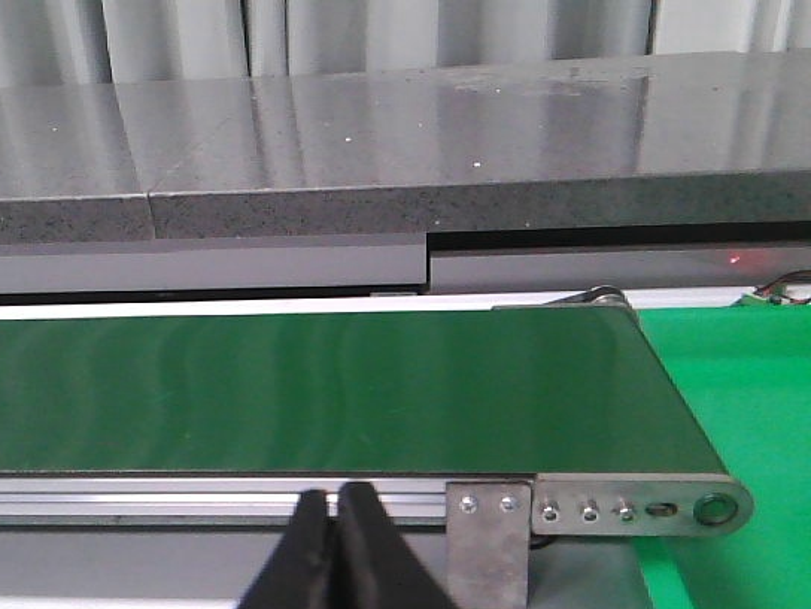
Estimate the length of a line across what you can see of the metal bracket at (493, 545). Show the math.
True size: about 3.3 cm
Opposite edges: (447, 545), (528, 545)
Apparent size = 528 - 447 = 81 px
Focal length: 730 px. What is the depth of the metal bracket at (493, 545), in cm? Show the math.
Distance from the camera = focal length * true size / apparent size = 730 * 3.3 / 81 = 29.7 cm
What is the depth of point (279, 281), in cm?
62.2
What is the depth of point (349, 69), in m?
1.05
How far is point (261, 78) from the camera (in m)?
1.06
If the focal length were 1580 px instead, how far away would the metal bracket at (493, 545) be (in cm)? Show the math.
Distance from the camera = focal length * true size / apparent size = 1580 * 3.3 / 81 = 64.4 cm
